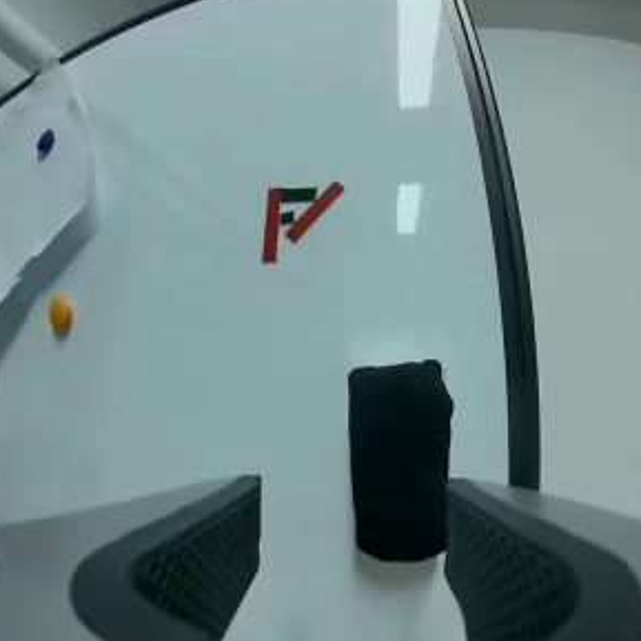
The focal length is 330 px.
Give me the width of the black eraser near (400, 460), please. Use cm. roughly 5.8 centimetres
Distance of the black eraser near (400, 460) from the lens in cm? roughly 18.3 centimetres
